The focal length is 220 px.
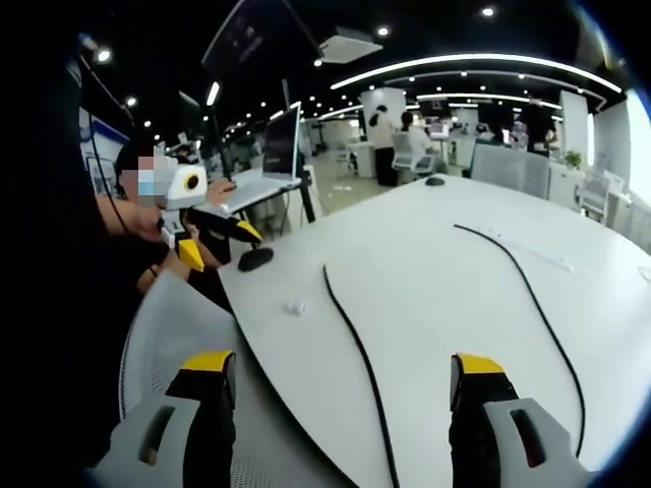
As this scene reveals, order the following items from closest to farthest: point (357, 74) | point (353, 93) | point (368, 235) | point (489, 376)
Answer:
point (489, 376)
point (368, 235)
point (357, 74)
point (353, 93)

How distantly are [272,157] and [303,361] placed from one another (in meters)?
0.722

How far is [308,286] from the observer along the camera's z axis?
0.426 meters

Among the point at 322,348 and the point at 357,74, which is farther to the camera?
the point at 357,74

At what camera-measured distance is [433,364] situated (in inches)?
9.21

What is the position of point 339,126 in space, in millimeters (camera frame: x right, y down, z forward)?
(116, -3347, 5004)

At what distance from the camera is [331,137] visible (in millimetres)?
5133

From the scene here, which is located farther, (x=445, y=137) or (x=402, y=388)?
(x=445, y=137)

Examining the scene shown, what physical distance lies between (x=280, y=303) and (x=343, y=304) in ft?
0.397

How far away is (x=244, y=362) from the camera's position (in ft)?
0.941

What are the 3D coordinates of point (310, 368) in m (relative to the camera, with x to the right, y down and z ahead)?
(-0.033, 0.159, 0.265)

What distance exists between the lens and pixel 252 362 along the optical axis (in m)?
0.290

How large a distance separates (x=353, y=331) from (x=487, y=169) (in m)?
1.110

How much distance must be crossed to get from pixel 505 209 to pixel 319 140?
5.497 m

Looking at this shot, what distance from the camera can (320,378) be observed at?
0.249 m

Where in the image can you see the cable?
[351,325]

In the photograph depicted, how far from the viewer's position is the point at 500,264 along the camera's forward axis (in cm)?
36.4

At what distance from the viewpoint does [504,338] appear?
228 mm
